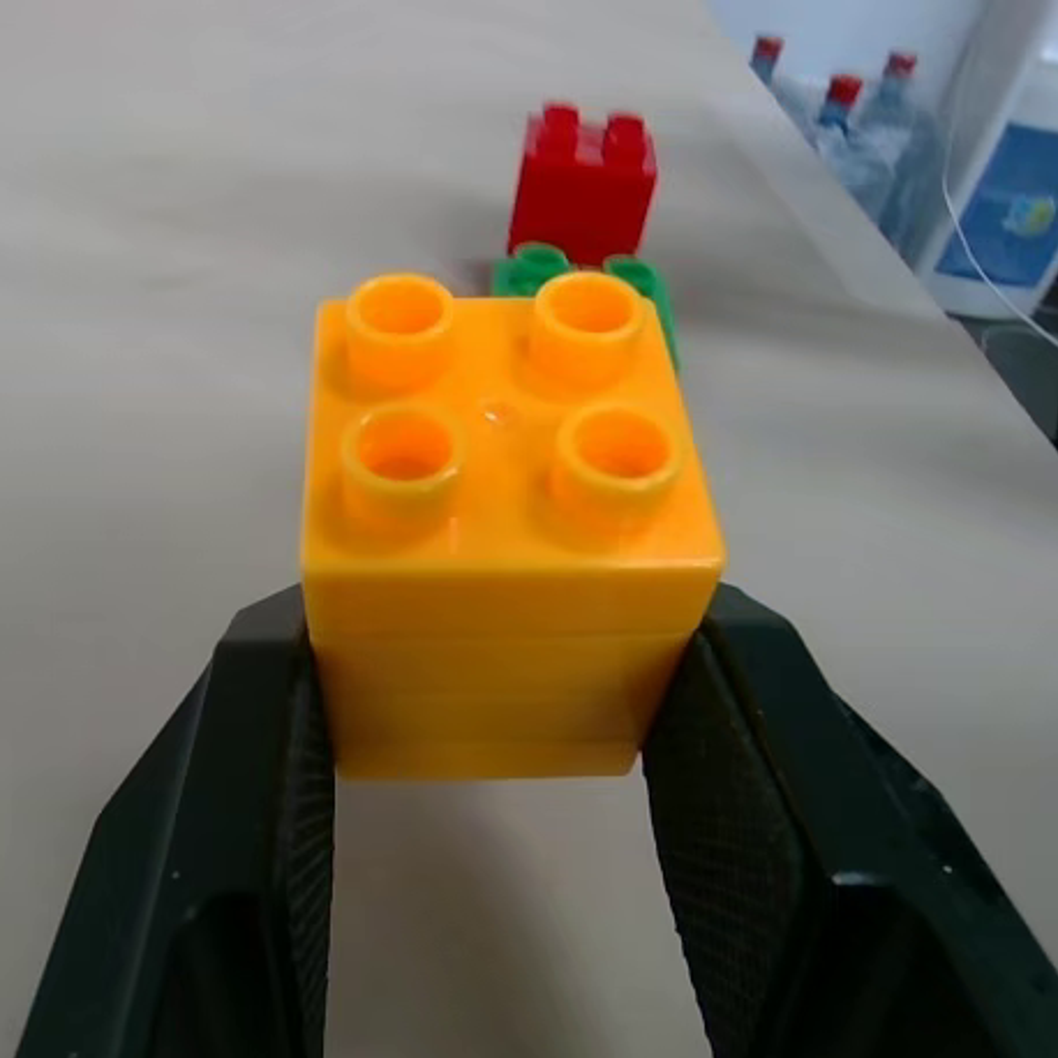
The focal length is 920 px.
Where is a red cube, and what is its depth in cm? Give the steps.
Position in the image: (590, 174)
Opposite edges: (521, 175), (649, 196)
Apparent span = √((649 − 521)² + (196 − 175)²) = 130 px
Actual span ≈ 2.9 cm
Distance from the camera = focal length × actual span / apparent span = 920 × 2.9 / 130 = 20.5 cm
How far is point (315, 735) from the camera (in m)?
0.080
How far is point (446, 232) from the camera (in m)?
0.239
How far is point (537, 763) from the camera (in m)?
0.095
